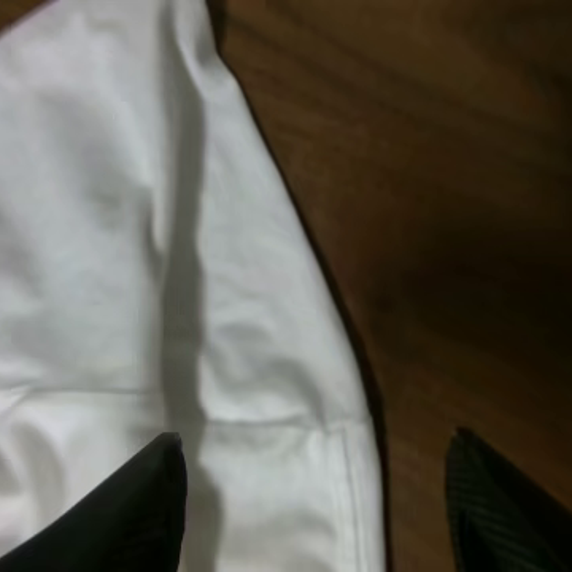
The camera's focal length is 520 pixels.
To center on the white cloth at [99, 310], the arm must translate left.
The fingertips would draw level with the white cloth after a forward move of ten centimetres.
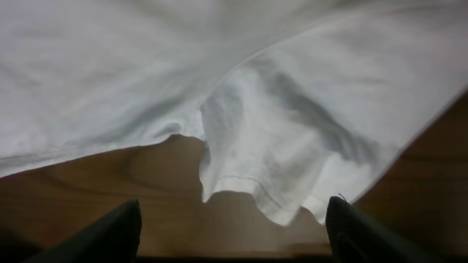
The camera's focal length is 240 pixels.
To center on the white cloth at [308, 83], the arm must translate right.
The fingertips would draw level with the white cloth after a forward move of nine centimetres.
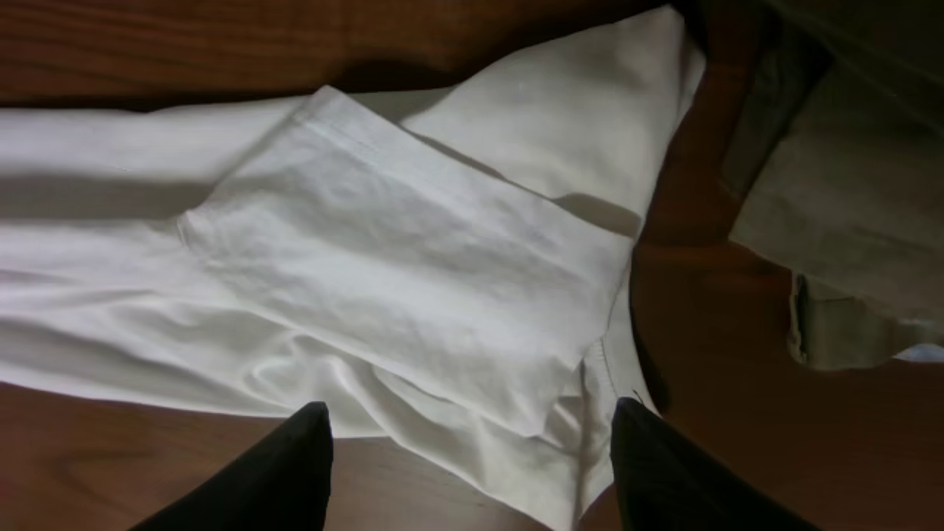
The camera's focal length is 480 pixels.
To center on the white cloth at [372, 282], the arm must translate left.
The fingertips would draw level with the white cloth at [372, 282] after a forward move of twelve centimetres.
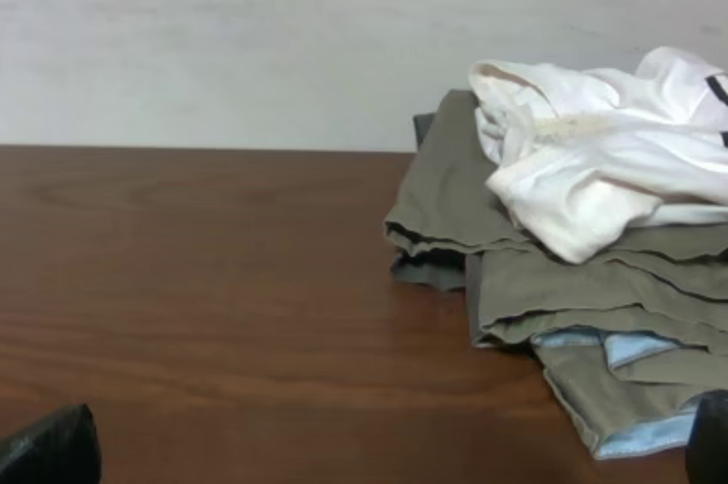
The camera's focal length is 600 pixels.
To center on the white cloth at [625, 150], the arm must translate right.
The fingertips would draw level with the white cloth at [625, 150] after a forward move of twenty-seven centimetres.
